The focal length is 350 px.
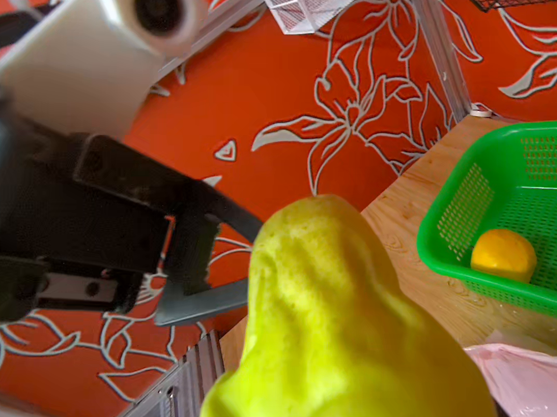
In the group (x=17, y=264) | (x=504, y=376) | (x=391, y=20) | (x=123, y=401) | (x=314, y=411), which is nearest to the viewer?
(x=314, y=411)

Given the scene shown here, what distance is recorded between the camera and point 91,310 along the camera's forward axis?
172 mm

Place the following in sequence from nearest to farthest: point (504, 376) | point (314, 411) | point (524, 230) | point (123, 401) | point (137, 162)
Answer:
point (314, 411)
point (137, 162)
point (504, 376)
point (524, 230)
point (123, 401)

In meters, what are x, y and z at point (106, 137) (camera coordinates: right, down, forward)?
(-0.066, -0.027, 0.157)

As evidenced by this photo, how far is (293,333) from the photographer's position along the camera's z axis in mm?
72

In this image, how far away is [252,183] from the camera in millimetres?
697

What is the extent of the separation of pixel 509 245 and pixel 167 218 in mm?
374

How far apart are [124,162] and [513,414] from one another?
271 millimetres

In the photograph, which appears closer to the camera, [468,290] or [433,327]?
[433,327]

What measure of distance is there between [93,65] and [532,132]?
0.52 metres

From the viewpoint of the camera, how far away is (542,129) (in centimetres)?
42.3

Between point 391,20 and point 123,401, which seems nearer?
point 391,20

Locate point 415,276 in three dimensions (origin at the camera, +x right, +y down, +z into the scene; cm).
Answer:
(22.0, 10.1, 52.4)

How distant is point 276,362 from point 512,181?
571mm

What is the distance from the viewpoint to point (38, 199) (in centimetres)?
14.8

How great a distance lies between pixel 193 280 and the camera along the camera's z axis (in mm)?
176

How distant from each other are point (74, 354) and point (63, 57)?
68.9cm

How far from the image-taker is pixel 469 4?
57.8 cm

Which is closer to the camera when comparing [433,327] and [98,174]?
[433,327]

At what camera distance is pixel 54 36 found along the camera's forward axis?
0.15m

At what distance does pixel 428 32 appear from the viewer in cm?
67.9

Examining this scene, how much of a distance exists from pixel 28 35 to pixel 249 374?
14.1 cm

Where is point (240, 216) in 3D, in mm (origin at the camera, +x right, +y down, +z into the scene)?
(-16, 3, 167)
